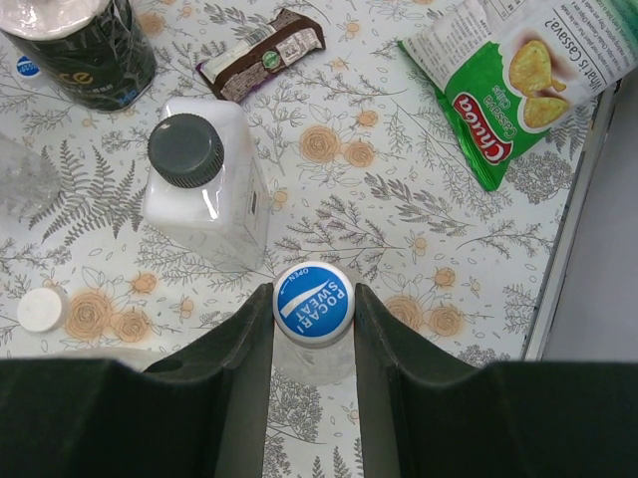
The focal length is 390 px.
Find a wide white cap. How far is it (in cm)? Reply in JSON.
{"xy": [43, 308], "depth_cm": 33.6}
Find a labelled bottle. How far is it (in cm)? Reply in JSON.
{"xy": [313, 299], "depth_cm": 13.0}
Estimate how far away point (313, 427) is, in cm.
33.2
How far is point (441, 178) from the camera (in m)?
0.380
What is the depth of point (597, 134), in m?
0.399
